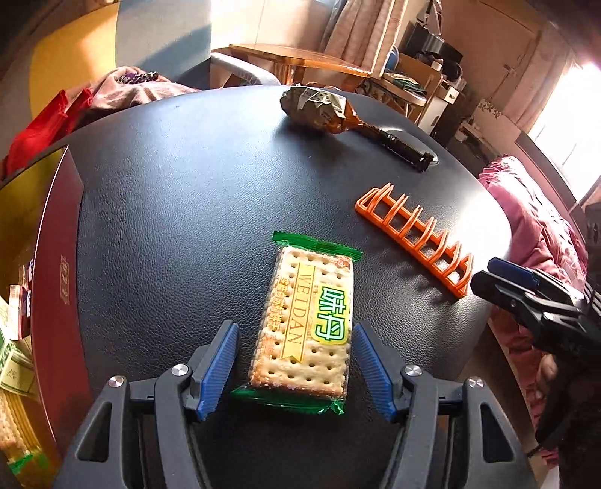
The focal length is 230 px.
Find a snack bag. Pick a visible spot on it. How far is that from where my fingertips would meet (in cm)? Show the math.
Where the fingertips would meet: pixel (295, 322), depth: about 13.1 cm
Snack bag: pixel (299, 367), depth: about 10.5 cm
Ahead = object depth - fingertip depth = 10.5 - 13.1 = -2.6 cm
Right of the fingertips: about 0.2 cm
Down from the fingertips: about 1.7 cm
Distance = sqrt(ahead^2 + right^2 + down^2) = sqrt((-2.6)^2 + 0.2^2 + 1.7^2) = 3.1 cm
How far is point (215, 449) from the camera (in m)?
0.091
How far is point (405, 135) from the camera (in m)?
0.397
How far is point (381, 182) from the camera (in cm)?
25.4
